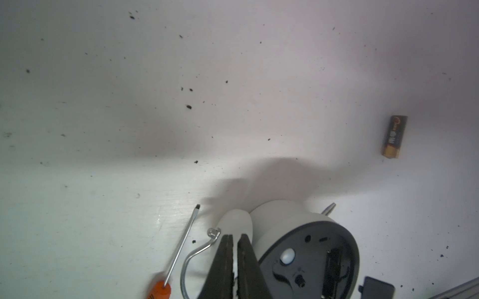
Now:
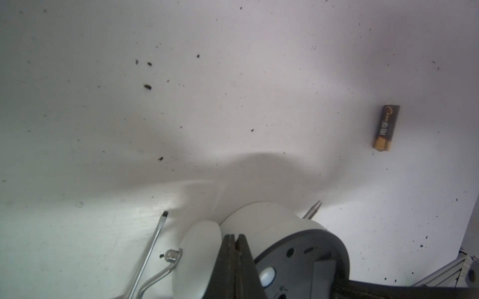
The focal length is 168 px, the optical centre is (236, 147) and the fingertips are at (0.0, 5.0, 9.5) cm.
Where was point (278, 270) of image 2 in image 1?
[297, 252]
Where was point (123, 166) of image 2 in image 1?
[169, 168]
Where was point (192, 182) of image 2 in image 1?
[219, 181]
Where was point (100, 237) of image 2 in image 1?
[150, 222]
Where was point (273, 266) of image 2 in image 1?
[293, 248]
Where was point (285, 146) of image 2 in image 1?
[297, 153]
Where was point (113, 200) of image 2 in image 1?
[160, 193]
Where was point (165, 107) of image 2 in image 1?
[201, 121]
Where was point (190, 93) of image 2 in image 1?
[220, 111]
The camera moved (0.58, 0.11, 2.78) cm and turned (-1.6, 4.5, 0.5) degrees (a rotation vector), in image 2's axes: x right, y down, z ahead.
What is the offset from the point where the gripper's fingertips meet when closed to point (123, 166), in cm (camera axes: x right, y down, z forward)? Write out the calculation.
In image 1: (169, 168)
Lens distortion: small
Corrected for the turn = (169, 168) rotated by (1.6, -4.5, -0.5) degrees = (154, 165)
Disparity in x = 154 - 123 = 31 px
Pixels from centre = 154 - 236 = -82 px
Depth = (focal length * move right - pixels from centre * move ahead) / disparity = (168 * 0.58 - (-82) * 2.78) / 31 = (97.44 - (-227.96)) / 31 = 325.4 / 31 = 10.5 cm
Right of the camera = (x - centre x) * depth / focal length = (123 - 236) * 10.5 / 168 = -7.1 cm
Down from the camera = (y - centre y) * depth / focal length = (166 - 147) * 10.5 / 168 = 1.2 cm
From the fingertips = (right, down, depth) - fingertips = (-7.1, 1.2, 10.5) - (0.0, 5.0, 9.5) = (-7.1, -3.8, 1.0) cm
Is that point where the fingertips would close? no
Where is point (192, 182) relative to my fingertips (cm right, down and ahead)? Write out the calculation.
In image 1: (219, 181)
Lens distortion: small
Corrected for the turn = (219, 181) rotated by (1.6, -4.5, -0.5) degrees = (206, 177)
Disparity in x = 206 - 192 = 14 px
Pixels from centre = 206 - 236 = -30 px
Depth = (focal length * move right - pixels from centre * move ahead) / disparity = (168 * 0.58 - (-30) * 2.78) / 14 = (97.44 - (-83.4)) / 14 = 180.84 / 14 = 12.9 cm
Right of the camera ~ -3.4 cm
Down from the camera ~ 2.5 cm
From the fingertips = (right, down, depth) - fingertips = (-3.4, 2.5, 12.9) - (0.0, 5.0, 9.5) = (-3.4, -2.5, 3.4) cm
Is that point where the fingertips would close? no
